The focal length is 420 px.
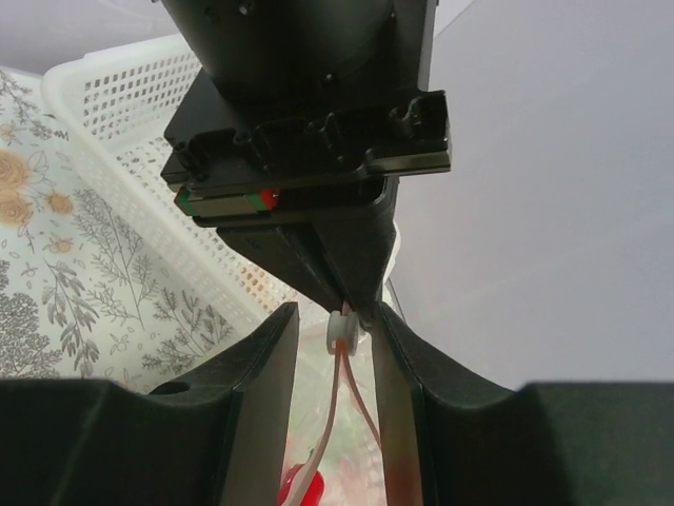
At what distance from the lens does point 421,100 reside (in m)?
0.091

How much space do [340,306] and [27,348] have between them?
308 millimetres

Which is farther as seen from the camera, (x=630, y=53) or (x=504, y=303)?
(x=504, y=303)

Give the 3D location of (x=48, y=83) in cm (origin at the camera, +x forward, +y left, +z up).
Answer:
(31.8, 22.4, 13.5)

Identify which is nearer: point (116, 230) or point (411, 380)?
point (411, 380)

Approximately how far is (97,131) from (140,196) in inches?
5.25

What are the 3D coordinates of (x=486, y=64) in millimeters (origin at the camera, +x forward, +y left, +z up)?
(567, -205, 266)

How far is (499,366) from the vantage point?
0.567 metres

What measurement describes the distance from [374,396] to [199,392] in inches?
19.86

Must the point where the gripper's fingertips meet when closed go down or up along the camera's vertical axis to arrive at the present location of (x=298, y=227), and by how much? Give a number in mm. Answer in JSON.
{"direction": "up", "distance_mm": 28}

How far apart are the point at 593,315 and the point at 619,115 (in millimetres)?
230

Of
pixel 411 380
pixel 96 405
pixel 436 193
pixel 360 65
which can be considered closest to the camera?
pixel 96 405

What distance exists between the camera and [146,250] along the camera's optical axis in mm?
428

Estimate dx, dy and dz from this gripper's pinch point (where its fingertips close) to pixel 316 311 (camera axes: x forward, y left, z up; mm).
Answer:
(389, 26, -51)

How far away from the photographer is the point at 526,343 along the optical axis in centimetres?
54.1

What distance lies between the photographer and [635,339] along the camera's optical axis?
455 millimetres

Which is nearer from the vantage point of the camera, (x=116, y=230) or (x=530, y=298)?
(x=116, y=230)

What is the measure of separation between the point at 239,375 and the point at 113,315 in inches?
13.90

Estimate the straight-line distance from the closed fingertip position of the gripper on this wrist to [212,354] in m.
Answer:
0.313

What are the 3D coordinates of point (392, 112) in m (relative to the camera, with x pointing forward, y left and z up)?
(0.091, -0.012, 0.032)

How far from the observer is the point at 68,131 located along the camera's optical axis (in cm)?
32.3

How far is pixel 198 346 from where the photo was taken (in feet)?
1.373

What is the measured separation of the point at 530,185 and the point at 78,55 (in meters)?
0.563

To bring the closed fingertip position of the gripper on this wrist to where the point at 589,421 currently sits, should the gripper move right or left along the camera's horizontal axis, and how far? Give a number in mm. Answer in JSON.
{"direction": "right", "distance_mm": 21}

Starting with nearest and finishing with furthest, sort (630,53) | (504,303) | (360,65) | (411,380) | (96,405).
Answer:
1. (96,405)
2. (411,380)
3. (360,65)
4. (630,53)
5. (504,303)

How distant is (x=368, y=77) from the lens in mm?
101

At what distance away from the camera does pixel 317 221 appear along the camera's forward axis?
0.112 meters
